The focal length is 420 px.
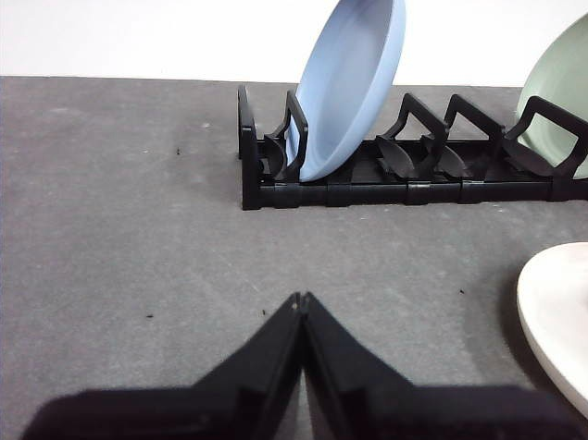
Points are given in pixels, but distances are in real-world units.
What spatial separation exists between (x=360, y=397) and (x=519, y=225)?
38.4 cm

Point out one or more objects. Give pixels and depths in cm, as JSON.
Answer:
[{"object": "yellow plate", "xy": [563, 310], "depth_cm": 29.4}]

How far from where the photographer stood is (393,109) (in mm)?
636

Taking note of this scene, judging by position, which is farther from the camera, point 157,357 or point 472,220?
point 472,220

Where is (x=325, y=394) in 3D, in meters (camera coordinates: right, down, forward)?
(0.006, 0.036, 0.086)

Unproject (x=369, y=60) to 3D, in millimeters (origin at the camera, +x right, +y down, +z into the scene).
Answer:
(68, -144, 378)

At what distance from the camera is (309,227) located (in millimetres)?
364

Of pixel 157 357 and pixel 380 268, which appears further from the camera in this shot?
pixel 380 268

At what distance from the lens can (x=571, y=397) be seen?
228 mm

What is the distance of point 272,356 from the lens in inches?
3.53

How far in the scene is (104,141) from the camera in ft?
1.543

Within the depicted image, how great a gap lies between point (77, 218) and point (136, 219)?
0.152ft

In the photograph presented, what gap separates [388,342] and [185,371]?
0.124 m

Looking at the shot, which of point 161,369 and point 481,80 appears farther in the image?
point 481,80

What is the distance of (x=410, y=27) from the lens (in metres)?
0.706

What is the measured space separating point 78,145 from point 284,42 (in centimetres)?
37.2

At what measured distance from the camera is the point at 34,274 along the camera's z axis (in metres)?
0.294

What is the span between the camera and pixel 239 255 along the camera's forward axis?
0.326m
